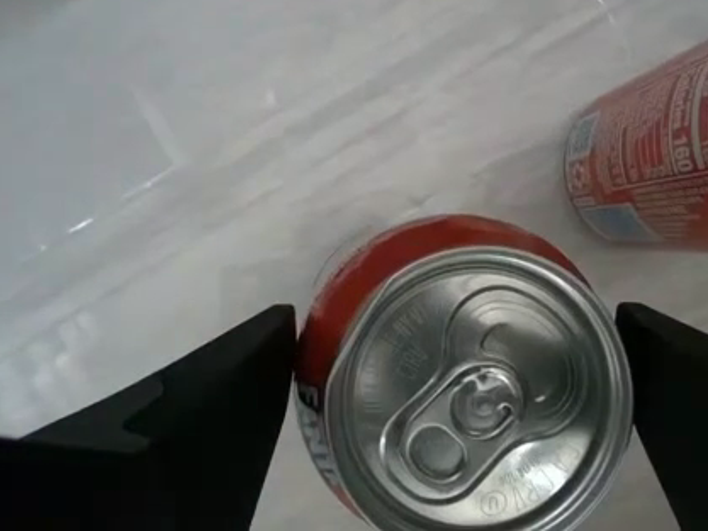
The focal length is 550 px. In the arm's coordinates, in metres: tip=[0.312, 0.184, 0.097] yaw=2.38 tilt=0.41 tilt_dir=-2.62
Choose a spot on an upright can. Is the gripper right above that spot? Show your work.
Upright can: pixel (464, 387)
Spot straight below the gripper: (448, 326)
Offset right in the picture ≈ -0.001 m
Offset up in the picture ≈ -0.008 m
Picture right, in the arm's axes = (cos(yaw), sin(yaw)) = (cos(2.38), sin(2.38)) = (-0.724, 0.690)
Picture up, in the arm's axes = (-sin(yaw), cos(yaw)) = (-0.690, -0.724)
Move = offset right × picture right + offset up × picture up = -0.001 × (-0.724, 0.690) + (-0.008) × (-0.690, -0.724) = (0.006, 0.005) m
Target = tip + move = (0.312, 0.184) + (0.006, 0.005) = (0.318, 0.189) m
Distance to move = √(0.006² + 0.005²) = 0.008 m
Lined up (within 0.02 m)? 0.008 < 0.02, so yes
